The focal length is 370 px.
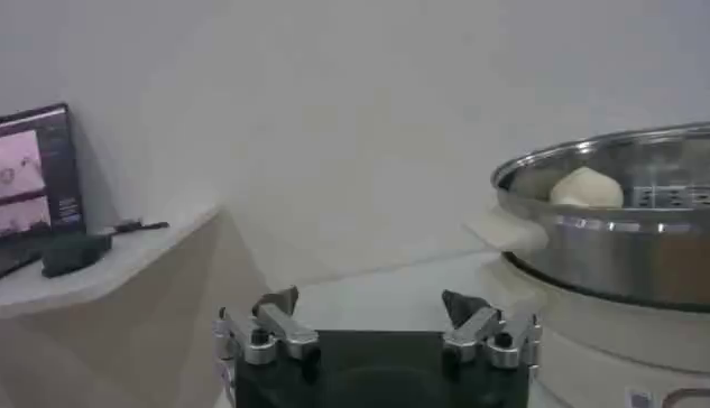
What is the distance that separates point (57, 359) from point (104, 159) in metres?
0.520

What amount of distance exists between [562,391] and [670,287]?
0.539ft

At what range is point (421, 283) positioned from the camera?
0.663 m

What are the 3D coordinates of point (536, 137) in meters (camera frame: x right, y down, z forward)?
(0.326, -0.120, 0.661)

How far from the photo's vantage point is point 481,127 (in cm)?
66.5

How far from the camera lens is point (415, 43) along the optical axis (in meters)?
0.636

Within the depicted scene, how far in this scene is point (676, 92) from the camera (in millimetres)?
619

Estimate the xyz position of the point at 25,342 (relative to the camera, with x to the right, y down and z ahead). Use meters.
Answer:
(-0.775, 0.325, 0.861)

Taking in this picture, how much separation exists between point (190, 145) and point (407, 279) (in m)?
0.489

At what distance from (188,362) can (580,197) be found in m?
0.854

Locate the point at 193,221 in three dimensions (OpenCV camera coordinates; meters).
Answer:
(-0.270, 0.029, 0.615)

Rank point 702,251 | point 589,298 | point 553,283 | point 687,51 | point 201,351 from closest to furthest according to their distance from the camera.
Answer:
1. point 702,251
2. point 589,298
3. point 553,283
4. point 687,51
5. point 201,351

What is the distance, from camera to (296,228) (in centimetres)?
74.3

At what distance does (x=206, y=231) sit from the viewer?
0.757 m

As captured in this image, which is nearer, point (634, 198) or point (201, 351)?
point (634, 198)

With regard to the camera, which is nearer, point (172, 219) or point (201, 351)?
point (172, 219)

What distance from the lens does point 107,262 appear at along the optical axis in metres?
0.478

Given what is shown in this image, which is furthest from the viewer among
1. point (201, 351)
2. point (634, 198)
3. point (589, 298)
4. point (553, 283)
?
point (201, 351)

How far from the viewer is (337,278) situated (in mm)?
761

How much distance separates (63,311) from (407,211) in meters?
0.807

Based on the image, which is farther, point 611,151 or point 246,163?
point 246,163

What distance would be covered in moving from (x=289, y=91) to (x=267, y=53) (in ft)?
0.250

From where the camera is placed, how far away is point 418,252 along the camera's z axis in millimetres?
737
